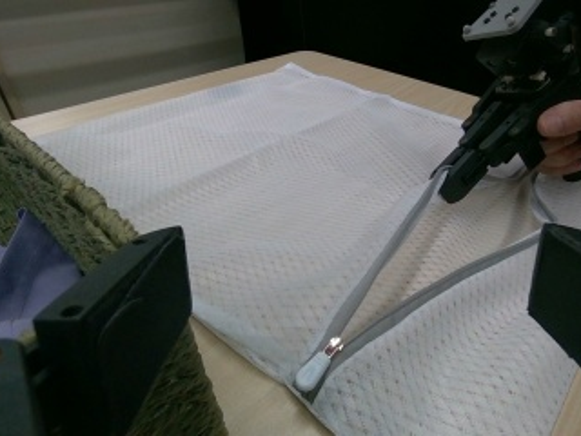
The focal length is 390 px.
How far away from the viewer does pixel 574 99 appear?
0.881 feet

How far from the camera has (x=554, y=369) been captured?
0.660 feet

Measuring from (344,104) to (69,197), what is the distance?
1.394 feet

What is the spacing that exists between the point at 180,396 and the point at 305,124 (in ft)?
1.185

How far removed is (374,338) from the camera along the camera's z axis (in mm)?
218

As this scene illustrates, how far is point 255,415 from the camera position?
0.189 metres

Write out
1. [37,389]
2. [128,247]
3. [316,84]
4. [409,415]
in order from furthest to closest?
1. [316,84]
2. [409,415]
3. [128,247]
4. [37,389]

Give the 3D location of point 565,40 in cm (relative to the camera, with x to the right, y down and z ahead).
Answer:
(19.4, -12.5, 26.1)

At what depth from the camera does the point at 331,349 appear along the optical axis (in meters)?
0.215

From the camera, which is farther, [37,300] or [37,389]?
[37,300]

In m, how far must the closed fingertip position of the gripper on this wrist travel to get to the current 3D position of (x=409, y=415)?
0.118

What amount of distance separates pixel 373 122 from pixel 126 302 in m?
0.430

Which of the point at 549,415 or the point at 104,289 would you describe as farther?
the point at 549,415

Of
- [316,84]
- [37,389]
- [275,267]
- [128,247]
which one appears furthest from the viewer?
[316,84]

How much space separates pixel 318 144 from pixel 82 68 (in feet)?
4.212

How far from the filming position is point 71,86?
4.530 ft

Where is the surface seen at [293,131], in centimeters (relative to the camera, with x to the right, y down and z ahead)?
(0.4, -9.6, 43.8)

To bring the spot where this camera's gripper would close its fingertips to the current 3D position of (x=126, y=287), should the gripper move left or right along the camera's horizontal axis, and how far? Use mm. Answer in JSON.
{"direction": "left", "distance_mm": 48}

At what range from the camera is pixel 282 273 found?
0.864ft

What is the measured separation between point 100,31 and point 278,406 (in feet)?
4.966

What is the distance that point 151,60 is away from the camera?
1520mm

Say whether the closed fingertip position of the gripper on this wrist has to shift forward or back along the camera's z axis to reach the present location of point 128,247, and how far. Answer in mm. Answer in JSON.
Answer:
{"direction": "back", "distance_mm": 27}

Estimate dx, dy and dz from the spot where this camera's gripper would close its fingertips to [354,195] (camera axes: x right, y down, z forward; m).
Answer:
(0.037, -0.026, 0.228)

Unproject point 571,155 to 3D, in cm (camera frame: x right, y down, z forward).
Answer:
(22.7, -5.1, 30.0)

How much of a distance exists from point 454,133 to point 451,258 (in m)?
0.221

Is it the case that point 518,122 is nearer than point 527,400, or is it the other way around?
point 527,400

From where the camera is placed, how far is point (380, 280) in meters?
0.257
